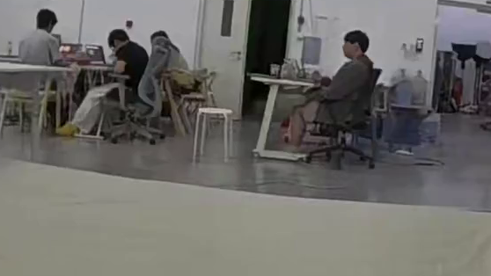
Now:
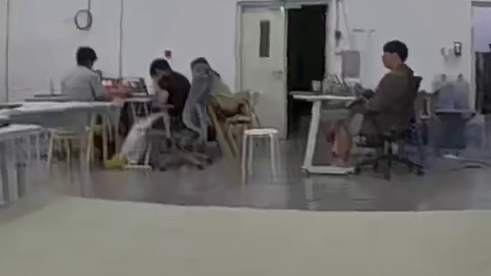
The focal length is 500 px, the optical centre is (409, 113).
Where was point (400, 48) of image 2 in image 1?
[361, 39]
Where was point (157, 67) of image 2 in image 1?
[116, 37]
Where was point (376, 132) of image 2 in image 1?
[330, 121]
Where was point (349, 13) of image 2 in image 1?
out of view
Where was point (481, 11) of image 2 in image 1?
[447, 10]
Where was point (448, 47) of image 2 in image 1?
[410, 43]
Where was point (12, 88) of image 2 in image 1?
out of view
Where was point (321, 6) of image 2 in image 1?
out of view
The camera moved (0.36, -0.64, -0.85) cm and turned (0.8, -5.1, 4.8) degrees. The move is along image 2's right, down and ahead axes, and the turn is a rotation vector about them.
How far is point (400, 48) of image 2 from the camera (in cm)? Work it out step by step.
Same point in image 1: (361, 39)
Lens distortion: small
With the camera's turn undone = (361, 39) rotated by (-0.8, 5.1, -4.8) degrees = (400, 49)
Parallax in y = 49 - 48 = 1 px, too small to triangulate
Estimated depth ≈ 467.2 cm
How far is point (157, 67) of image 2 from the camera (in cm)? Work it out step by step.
Same point in image 1: (116, 37)
Lens distortion: too large to triangulate
Estimated depth ≈ 488.0 cm
